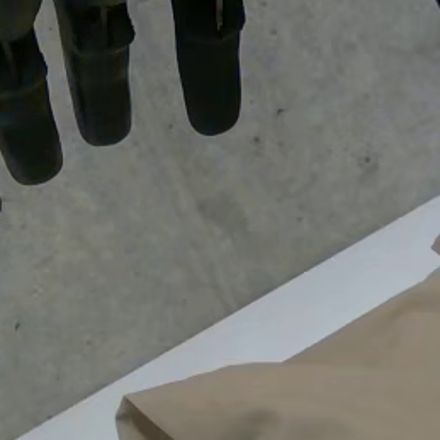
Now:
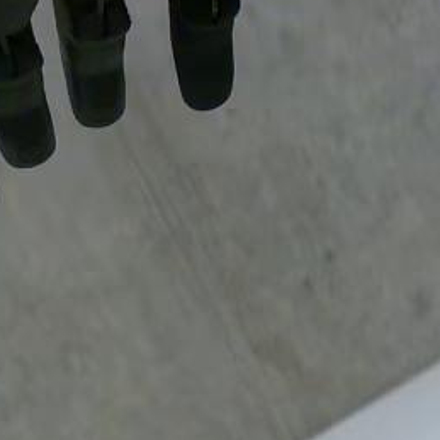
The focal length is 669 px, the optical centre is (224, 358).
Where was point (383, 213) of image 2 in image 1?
[336, 67]
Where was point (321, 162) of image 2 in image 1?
[276, 6]
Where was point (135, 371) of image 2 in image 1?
[76, 227]
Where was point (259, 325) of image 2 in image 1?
[205, 183]
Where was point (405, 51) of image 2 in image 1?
out of view
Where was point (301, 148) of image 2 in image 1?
out of view
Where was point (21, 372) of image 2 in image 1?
out of view
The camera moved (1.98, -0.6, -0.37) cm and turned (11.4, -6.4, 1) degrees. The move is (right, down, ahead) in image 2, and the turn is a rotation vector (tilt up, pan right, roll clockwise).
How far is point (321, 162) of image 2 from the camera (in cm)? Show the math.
Match in image 1: (276, 6)
Lens distortion: too large to triangulate
Estimated depth ≈ 72.7 cm
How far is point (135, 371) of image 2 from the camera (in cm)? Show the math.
Match in image 1: (76, 227)
Lens distortion: small
Without the rotation = (76, 227) rotated by (-11.4, 6.4, -1) degrees = (154, 365)
Parallax in x = 154 − 135 = 19 px
Pixels from centre = 154 − 224 = -70 px
Depth = (focal length × move right − pixels from centre × move ahead) ÷ parallax = (669 × 1.98 − (-70) × (-0.37)) ÷ 19 = (1324.62 − 25.9) ÷ 19 = 1298.72 ÷ 19 = 68.4 cm
